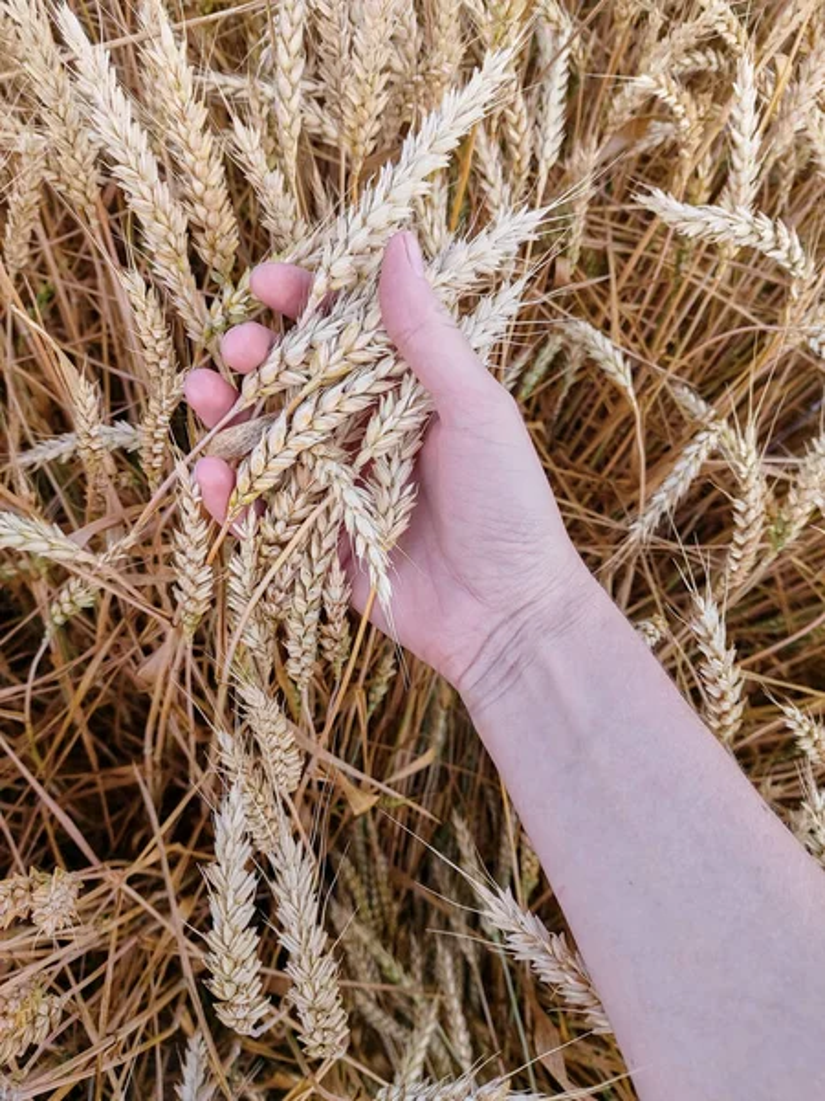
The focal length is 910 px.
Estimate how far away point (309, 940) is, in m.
0.31
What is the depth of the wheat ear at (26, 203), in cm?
34.6
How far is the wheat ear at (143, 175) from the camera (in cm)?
28.7
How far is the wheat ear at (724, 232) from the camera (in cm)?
36.2
